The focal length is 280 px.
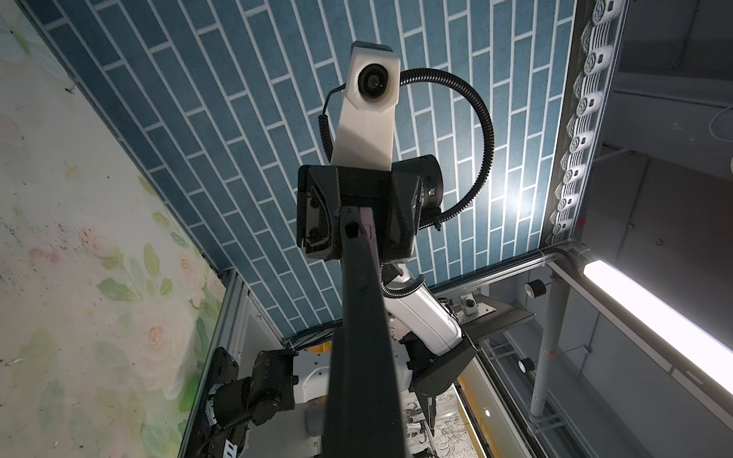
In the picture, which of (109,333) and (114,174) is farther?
(114,174)

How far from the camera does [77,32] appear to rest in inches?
17.48

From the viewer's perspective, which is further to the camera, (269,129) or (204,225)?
(204,225)

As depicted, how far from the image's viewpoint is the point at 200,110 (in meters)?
0.519

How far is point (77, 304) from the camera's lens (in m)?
0.304

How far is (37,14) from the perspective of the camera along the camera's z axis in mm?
427

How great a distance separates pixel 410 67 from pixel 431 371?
505 millimetres

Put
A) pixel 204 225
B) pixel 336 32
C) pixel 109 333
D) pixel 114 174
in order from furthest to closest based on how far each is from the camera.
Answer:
pixel 204 225
pixel 336 32
pixel 114 174
pixel 109 333

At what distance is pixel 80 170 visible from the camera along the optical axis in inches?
14.55

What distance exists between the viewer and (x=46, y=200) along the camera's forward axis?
0.314 metres

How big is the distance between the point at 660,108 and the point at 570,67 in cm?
200.6

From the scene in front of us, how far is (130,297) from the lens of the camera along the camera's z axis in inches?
14.71

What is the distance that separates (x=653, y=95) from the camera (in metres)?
1.944

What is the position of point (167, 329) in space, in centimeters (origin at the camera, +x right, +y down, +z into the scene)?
(-30.4, 14.3, 41.5)

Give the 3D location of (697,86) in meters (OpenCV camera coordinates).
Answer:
(1.994, -0.797, 1.823)

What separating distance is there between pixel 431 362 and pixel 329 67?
0.503 m

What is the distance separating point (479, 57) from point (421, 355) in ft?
1.720

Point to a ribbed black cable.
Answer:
(489, 140)
